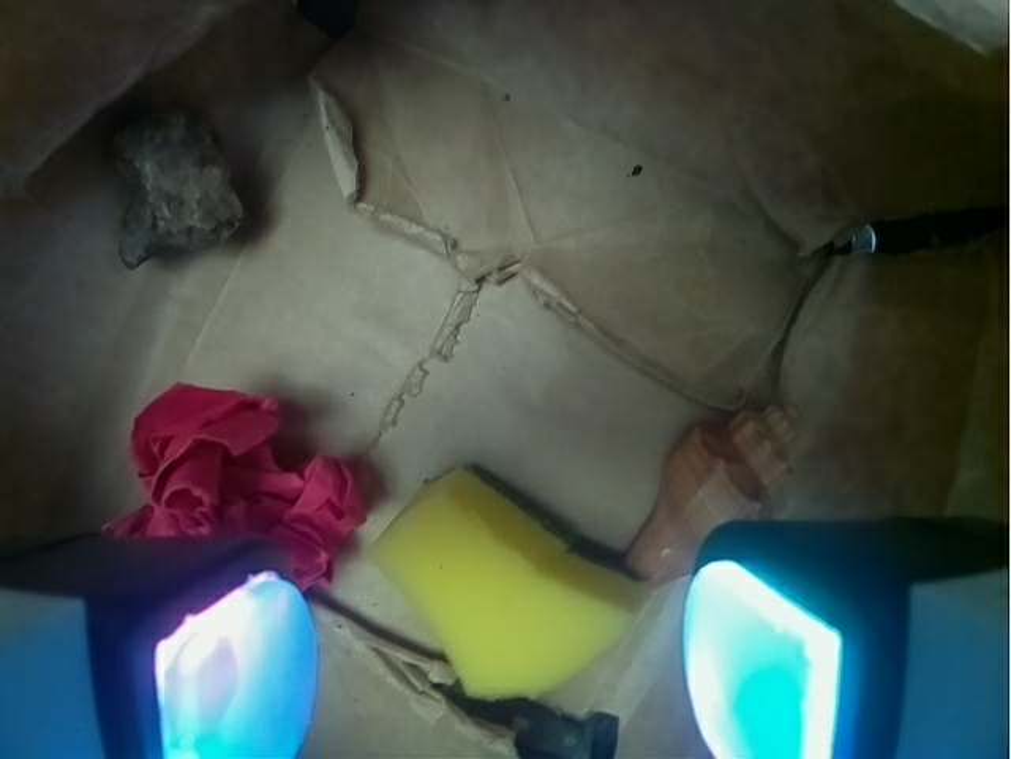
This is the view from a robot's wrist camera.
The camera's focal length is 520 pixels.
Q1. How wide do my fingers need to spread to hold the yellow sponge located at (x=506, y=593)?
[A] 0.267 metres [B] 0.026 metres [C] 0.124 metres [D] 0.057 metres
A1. D

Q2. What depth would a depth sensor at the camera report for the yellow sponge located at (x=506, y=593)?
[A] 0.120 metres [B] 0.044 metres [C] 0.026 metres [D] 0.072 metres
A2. A

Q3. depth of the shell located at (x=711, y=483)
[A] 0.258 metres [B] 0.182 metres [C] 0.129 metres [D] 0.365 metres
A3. C

